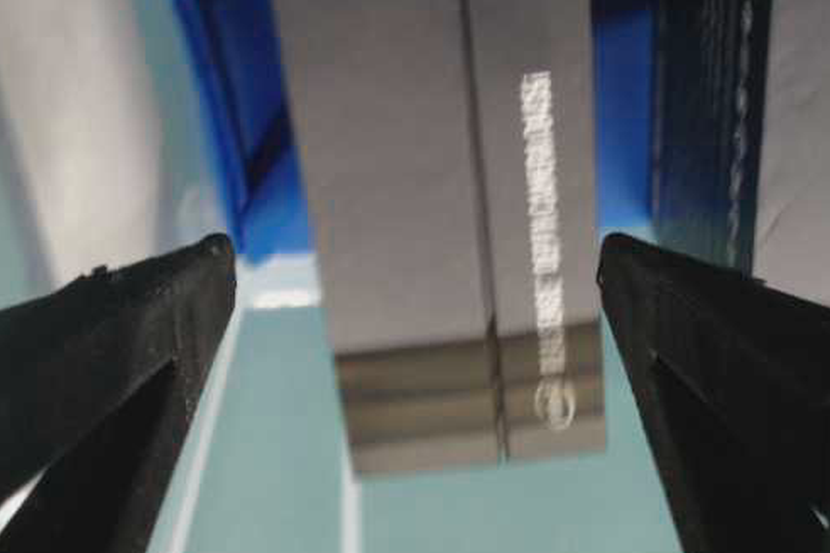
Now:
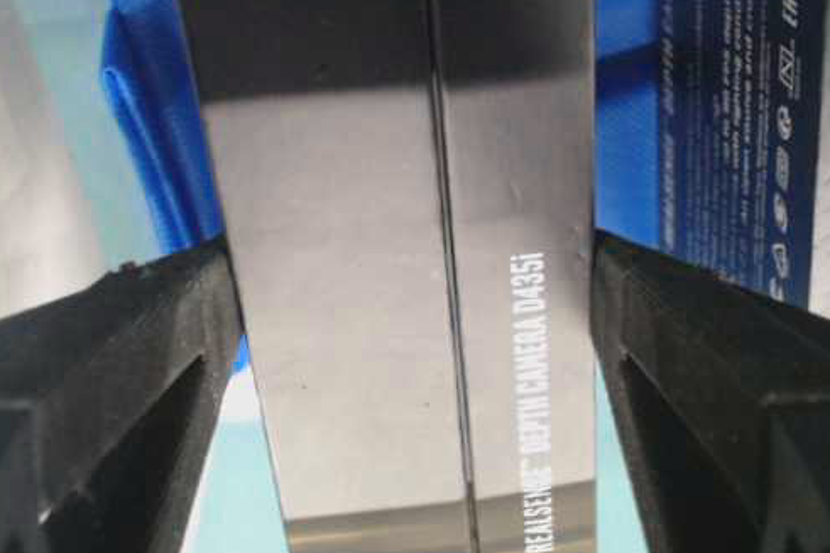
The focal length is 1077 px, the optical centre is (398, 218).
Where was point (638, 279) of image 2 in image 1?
on the gripper
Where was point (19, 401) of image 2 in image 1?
on the gripper
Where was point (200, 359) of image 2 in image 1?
on the gripper
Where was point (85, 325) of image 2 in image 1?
on the gripper
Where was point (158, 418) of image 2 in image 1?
on the gripper
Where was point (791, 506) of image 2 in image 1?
on the gripper
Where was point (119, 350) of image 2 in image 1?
on the gripper
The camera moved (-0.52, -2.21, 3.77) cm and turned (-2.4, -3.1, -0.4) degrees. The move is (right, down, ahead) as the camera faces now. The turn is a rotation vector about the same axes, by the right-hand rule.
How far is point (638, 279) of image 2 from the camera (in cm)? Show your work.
In image 1: it moves with the camera, so can't triangulate
Depth ~ 13.9 cm
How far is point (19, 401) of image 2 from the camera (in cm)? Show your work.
In image 1: it moves with the camera, so can't triangulate
Depth ~ 9.9 cm
